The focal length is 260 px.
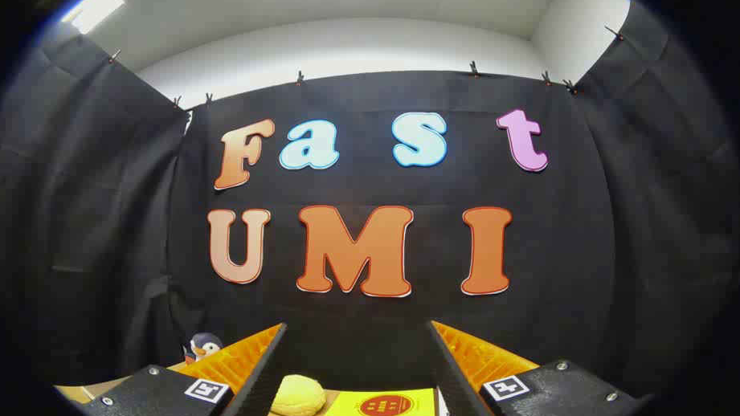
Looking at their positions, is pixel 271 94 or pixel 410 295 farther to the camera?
pixel 271 94

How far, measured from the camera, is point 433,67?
3.576ft

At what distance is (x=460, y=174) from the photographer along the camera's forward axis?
82.7cm

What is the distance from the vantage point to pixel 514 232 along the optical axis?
74.9 cm

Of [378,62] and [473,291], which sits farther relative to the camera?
[378,62]

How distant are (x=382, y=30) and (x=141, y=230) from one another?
1719mm

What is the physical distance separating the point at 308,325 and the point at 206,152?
3.241ft

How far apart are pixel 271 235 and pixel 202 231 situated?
367 millimetres

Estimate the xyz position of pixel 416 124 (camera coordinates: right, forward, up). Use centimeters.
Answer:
(17.1, 90.9, 35.2)

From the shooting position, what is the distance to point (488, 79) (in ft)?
3.045

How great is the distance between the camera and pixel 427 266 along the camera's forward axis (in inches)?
29.86

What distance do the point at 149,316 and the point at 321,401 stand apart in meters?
0.857

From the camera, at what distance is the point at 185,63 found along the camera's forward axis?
141.7cm

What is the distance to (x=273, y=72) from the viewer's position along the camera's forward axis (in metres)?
1.205

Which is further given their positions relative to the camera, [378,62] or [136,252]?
[378,62]

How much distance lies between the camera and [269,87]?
3.635 ft

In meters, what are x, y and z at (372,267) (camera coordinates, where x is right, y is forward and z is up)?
(0.008, 0.779, -0.207)

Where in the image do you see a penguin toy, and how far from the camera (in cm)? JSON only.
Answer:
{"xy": [202, 347], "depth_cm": 51.9}
